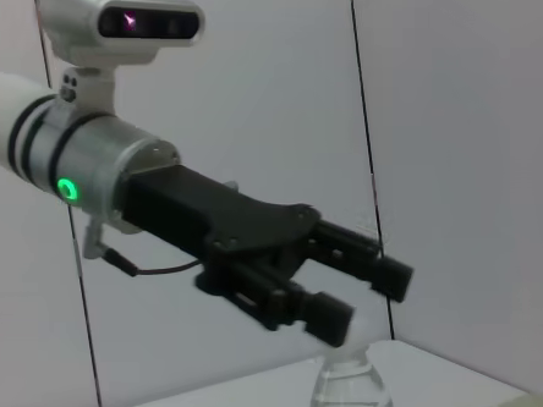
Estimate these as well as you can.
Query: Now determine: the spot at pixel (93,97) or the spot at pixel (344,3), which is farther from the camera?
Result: The spot at pixel (344,3)
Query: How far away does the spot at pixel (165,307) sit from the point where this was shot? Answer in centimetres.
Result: 93.1 centimeters
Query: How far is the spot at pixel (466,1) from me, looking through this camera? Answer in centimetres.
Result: 77.5 centimeters
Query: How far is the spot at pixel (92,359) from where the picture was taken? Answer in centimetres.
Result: 90.4 centimeters
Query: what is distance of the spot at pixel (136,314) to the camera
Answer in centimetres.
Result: 92.0 centimeters
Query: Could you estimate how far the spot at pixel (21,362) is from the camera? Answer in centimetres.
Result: 87.7 centimeters
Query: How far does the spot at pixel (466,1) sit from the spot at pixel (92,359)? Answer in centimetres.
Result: 59.5 centimeters
